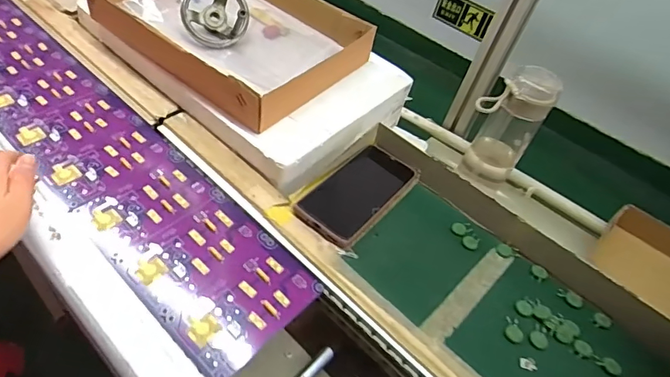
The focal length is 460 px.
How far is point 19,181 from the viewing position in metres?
0.402

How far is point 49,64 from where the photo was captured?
636 mm

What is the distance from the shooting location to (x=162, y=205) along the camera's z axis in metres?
0.506

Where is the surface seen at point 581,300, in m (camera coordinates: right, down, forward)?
(0.272, 0.124, 0.534)

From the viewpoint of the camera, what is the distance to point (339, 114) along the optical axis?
614mm

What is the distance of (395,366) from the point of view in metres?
0.457

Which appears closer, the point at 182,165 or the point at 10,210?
the point at 10,210

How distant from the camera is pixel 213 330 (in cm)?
42.5

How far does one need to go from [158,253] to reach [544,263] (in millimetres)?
442

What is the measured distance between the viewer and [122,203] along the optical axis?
0.498 metres

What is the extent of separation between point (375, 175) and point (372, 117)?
0.220 metres

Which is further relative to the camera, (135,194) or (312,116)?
(312,116)

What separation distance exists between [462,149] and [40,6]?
74.8cm

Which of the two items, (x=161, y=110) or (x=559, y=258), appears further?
(x=161, y=110)

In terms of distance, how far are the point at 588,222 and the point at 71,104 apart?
2.557 feet

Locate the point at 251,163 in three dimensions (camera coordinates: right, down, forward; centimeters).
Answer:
(-10.5, -3.1, 56.2)

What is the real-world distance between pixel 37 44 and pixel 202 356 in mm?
564

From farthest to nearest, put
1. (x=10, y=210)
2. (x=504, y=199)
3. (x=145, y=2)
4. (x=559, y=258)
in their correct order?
(x=504, y=199), (x=145, y=2), (x=559, y=258), (x=10, y=210)

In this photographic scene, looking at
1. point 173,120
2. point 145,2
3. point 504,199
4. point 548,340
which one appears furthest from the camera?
point 504,199

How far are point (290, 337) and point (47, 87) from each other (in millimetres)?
473

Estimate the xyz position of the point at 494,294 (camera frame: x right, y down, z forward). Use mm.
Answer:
(172, 114, 512)

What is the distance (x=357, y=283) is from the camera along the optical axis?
48.0 centimetres

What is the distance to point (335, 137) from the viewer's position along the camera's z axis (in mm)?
591
